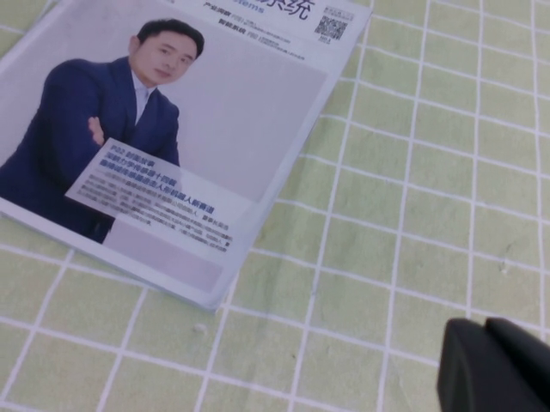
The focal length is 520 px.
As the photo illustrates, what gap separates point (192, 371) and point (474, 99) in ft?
0.984

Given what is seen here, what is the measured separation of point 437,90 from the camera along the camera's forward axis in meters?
0.411

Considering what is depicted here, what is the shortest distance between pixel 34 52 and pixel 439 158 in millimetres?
296

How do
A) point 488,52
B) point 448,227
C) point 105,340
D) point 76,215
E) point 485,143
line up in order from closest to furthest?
point 105,340 → point 76,215 → point 448,227 → point 485,143 → point 488,52

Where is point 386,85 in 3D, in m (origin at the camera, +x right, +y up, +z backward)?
(0.092, 0.099, -0.405)

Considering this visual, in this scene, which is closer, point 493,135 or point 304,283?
point 304,283

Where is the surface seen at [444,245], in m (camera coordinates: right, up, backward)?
(0.117, -0.022, -0.345)

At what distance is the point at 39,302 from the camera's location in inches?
11.26

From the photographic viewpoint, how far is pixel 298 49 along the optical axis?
0.407m

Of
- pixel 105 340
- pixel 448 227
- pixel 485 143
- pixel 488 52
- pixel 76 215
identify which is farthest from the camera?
pixel 488 52

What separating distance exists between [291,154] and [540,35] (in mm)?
276

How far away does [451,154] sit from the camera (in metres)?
0.382

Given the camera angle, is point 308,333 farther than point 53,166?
No

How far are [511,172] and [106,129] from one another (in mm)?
289

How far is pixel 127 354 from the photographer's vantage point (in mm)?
281

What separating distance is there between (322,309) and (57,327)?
149mm

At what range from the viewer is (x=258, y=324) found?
29.9cm

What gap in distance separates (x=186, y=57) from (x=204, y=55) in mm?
14

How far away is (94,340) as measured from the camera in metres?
0.282

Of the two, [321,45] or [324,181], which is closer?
[324,181]

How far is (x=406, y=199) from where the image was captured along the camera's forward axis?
0.357m

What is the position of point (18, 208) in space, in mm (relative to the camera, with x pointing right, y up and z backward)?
(-147, 2, -308)

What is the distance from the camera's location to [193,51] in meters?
0.389
